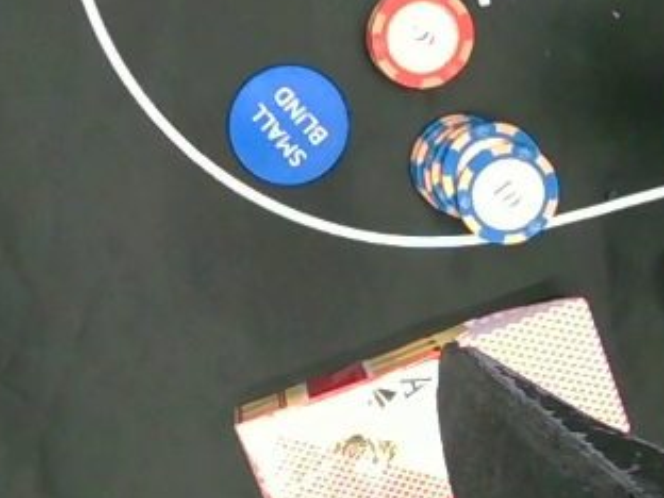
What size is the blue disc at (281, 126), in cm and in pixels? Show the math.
Real size ≈ 4.9 cm
Edge pixels: (228, 126), (350, 126)
Apparent size = 350 - 228 = 122 px
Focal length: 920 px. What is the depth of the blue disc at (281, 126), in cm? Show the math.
Distance = focal length * real size / apparent size = 920 * 4.9 / 122 = 37.0 cm
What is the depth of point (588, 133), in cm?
37.5
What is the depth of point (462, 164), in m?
0.360
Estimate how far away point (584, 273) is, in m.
0.384
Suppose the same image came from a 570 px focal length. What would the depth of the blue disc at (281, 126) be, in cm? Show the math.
Distance = focal length * real size / apparent size = 570 * 4.9 / 122 = 22.9 cm
